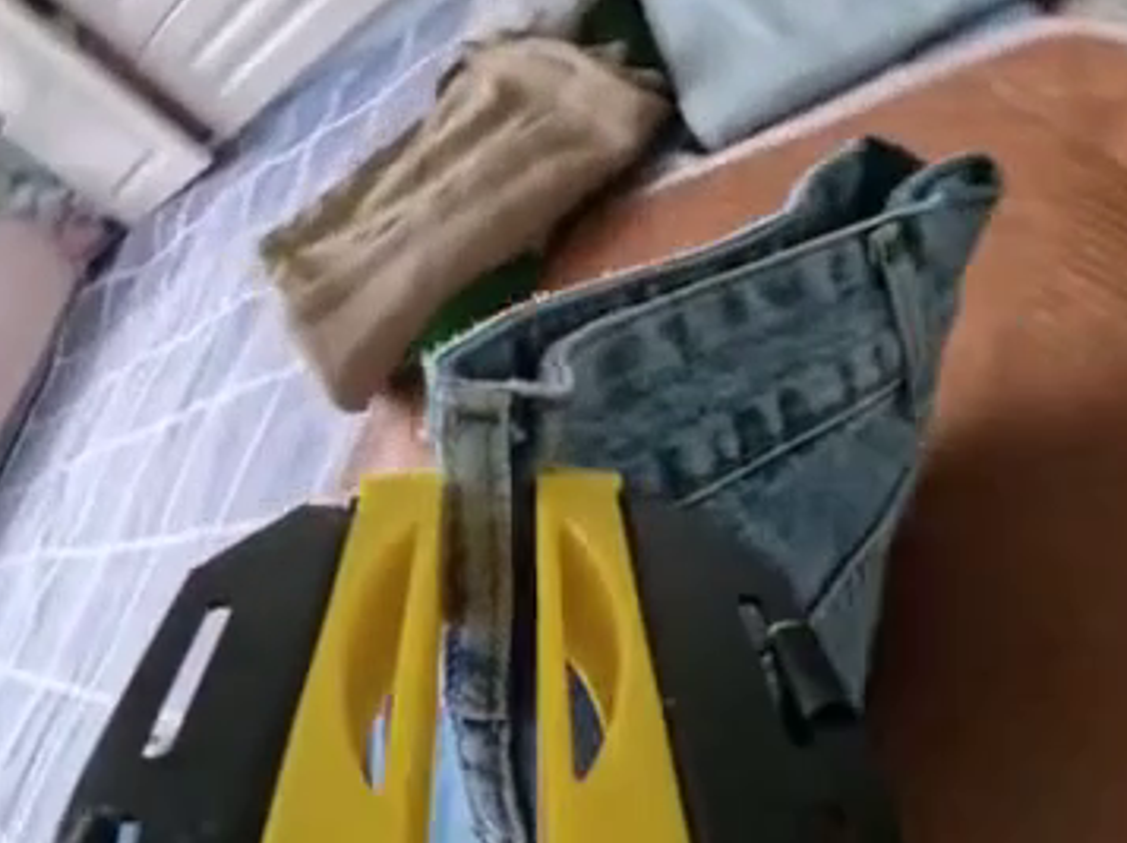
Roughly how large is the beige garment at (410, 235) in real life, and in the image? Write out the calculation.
Real span ≈ 36.2 cm
Endpoints: (298, 337), (606, 57)
Span in pixels = √((606 − 298)² + (337 − 57)²) = 416 px
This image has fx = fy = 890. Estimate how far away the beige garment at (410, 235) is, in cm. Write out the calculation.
Distance = focal length × real span / span in pixels = 890 × 36.2 / 416 = 77.4 cm
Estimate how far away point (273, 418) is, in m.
0.971
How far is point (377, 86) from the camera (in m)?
1.387
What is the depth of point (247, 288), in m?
1.310
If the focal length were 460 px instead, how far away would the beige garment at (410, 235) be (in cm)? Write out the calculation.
Distance = focal length × real span / span in pixels = 460 × 36.2 / 416 = 40.0 cm
